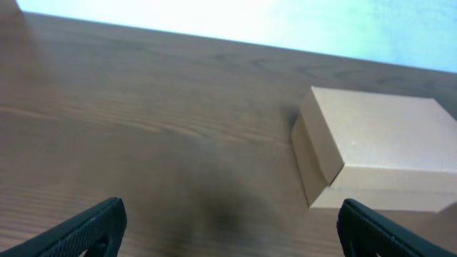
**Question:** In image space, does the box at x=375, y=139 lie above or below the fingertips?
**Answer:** above

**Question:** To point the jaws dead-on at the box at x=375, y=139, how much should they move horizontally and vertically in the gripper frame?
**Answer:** right 16.6 centimeters, then down 5.4 centimeters

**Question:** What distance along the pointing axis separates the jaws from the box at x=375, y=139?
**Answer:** 16.0 centimeters

